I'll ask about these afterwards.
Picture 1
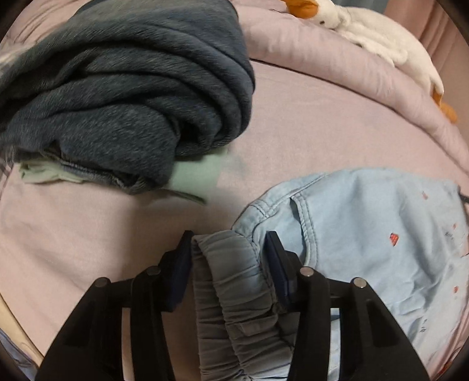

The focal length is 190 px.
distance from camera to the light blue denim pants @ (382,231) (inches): 5.4
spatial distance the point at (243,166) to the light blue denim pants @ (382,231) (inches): 6.1
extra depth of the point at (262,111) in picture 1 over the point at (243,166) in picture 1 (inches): 1.1
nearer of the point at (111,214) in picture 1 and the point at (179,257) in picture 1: point at (179,257) in picture 1
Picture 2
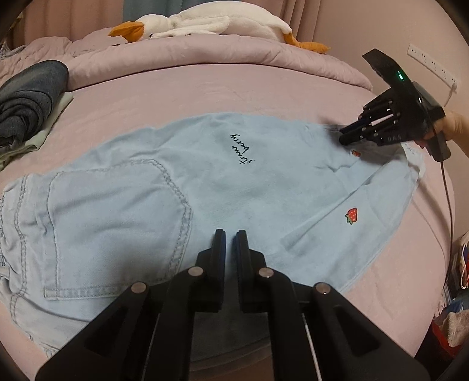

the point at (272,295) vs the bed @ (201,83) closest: point at (272,295)
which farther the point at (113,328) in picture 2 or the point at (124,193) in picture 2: point at (124,193) in picture 2
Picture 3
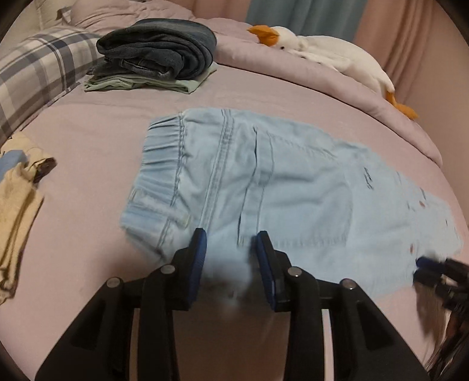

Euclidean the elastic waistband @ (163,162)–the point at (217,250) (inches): 2.9
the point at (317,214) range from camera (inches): 5.3
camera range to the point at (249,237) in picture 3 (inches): 4.6
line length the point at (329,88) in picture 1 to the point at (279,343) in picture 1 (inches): 11.6
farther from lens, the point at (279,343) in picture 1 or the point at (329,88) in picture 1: point at (329,88) in picture 1
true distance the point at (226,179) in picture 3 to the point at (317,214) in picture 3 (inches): 3.0
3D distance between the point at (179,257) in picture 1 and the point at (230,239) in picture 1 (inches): 1.3
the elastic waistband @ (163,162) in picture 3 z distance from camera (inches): 5.1
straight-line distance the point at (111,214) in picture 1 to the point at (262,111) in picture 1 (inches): 7.0
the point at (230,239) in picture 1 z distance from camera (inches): 4.2
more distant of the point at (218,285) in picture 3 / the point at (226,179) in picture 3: point at (226,179) in picture 3
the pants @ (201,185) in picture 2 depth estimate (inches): 5.7
